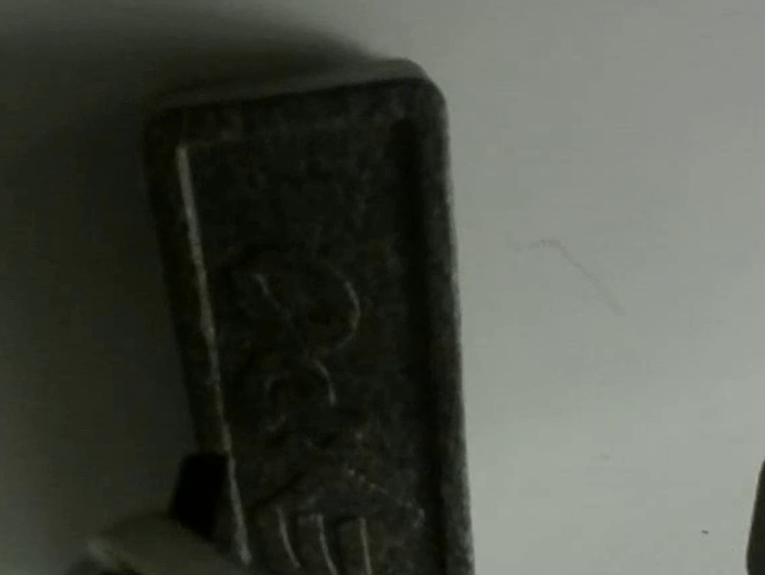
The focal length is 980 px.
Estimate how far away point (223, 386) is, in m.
0.166
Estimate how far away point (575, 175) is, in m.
0.190
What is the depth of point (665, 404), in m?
0.211
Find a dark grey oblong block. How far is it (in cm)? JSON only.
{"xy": [296, 166], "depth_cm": 15.5}
